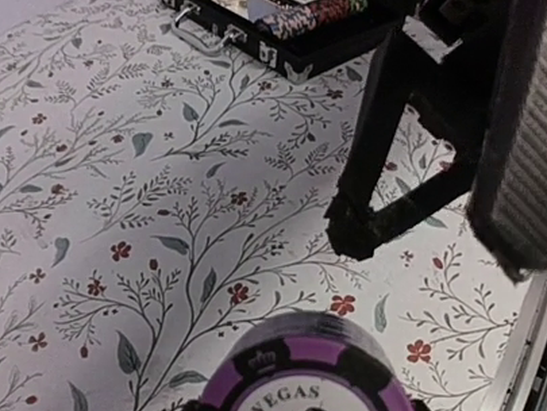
The scene depth at the surface at 341,50 is 50 centimeters.
The scene depth at the surface at 101,10 is 59 centimeters.
The scene depth at the surface at 6,294 is 30 centimeters.
The scene depth at the surface at 482,265 is 34 centimeters.
The scene depth at the surface at 80,200 is 36 centimeters.
The scene depth at the surface at 239,111 is 45 centimeters.
